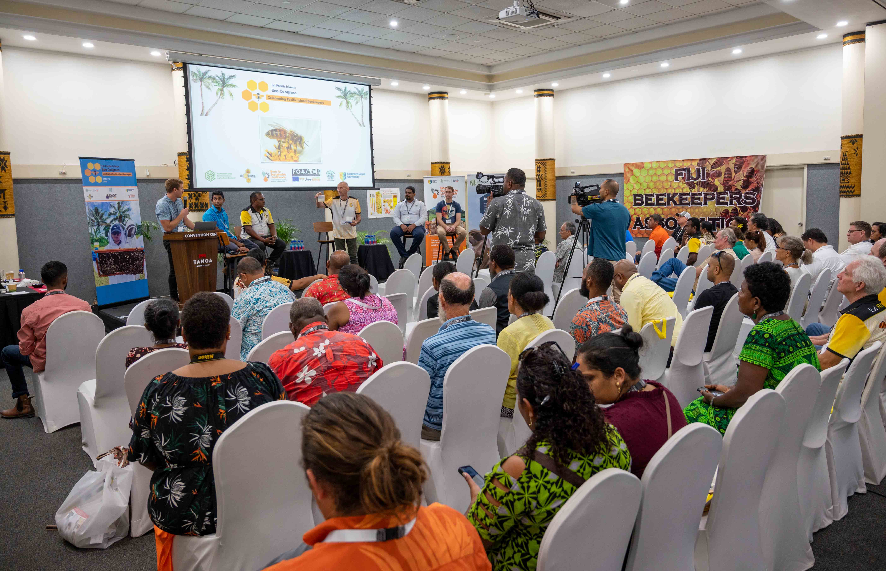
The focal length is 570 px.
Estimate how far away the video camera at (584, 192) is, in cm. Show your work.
Endpoints: (570, 195), (600, 195)
True span ≈ 32.2 cm
Span in pixels = 600 − 570 = 30 px
Distance from the camera = focal length × true span ÷ span in pixels = 570 × 32.2 ÷ 30 = 611.8 cm
